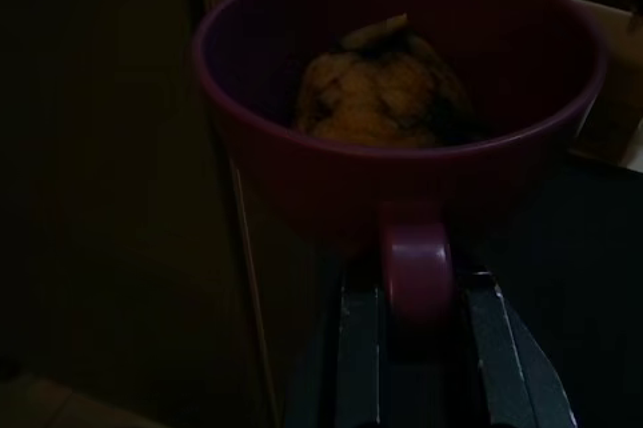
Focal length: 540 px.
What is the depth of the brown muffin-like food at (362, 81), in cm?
15.1
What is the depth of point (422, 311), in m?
0.087
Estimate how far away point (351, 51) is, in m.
0.149
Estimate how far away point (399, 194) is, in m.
0.095
